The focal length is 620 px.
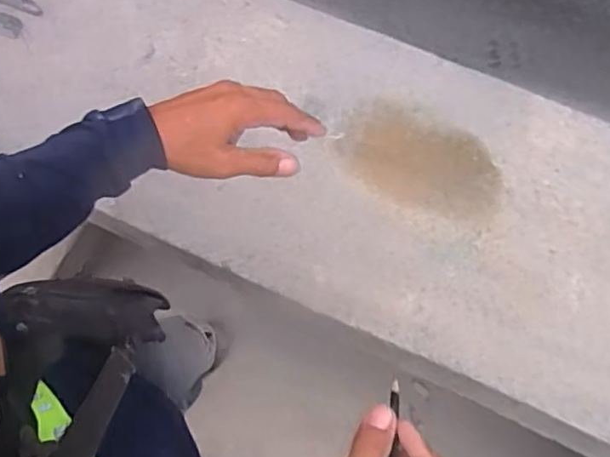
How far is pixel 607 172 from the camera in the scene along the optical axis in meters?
0.87

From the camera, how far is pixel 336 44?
36.24 inches

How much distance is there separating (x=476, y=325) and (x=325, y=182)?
26.4 centimetres

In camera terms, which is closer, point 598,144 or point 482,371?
point 482,371

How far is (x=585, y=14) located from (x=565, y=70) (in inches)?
4.17

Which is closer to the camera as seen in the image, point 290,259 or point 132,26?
point 290,259

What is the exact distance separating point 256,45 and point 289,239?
0.31 meters

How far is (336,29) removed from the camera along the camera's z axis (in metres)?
0.93

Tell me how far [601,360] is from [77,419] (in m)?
0.65

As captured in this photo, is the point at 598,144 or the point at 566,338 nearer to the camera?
the point at 566,338

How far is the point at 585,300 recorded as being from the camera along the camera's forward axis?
0.82 metres

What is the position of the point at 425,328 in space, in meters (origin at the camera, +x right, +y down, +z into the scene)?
(0.149, 0.125, 0.799)

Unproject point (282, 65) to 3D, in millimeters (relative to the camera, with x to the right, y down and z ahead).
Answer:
(-35, -242, 914)

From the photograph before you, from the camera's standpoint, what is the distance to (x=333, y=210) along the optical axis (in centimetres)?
83.5

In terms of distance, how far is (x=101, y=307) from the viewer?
1.964ft

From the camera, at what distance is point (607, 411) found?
2.546 feet

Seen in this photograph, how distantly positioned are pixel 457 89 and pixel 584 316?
1.137ft

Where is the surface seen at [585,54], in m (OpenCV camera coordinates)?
(0.355, -0.222, 0.812)

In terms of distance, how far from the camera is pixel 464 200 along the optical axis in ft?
2.79

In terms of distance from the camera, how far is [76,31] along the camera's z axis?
35.72 inches

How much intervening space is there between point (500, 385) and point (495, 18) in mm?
461
